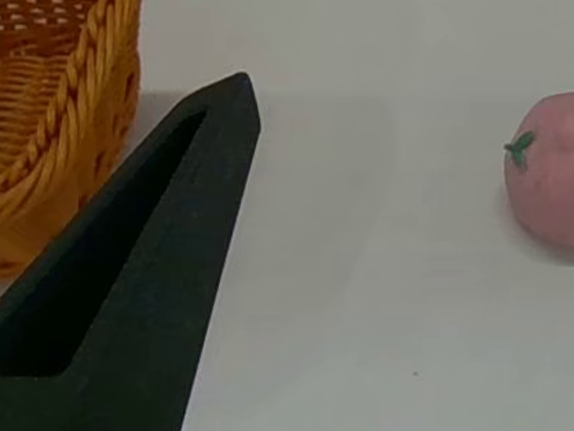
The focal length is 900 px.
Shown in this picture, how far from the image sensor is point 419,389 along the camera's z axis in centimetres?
41.0

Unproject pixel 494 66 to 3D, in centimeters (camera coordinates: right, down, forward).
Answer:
(13.4, -9.5, 56.0)

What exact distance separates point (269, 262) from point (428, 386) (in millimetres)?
113

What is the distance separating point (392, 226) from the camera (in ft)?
1.570

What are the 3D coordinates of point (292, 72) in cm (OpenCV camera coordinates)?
(0.5, -9.2, 58.0)

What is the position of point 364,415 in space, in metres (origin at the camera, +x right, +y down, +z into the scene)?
(0.036, 0.089, 0.404)

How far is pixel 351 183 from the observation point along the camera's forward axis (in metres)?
0.505

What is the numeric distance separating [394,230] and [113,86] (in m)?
0.165

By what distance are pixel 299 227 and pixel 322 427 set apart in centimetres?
12.2

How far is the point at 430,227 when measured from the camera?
47.5 cm

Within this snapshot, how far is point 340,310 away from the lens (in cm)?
44.6

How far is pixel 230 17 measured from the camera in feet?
2.081

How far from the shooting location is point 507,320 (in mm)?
428

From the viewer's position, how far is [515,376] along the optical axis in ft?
1.332

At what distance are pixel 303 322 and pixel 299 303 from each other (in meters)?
0.012

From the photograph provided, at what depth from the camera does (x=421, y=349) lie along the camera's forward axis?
0.424 meters

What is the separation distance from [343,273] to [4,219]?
0.164 m

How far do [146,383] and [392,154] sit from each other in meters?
0.428
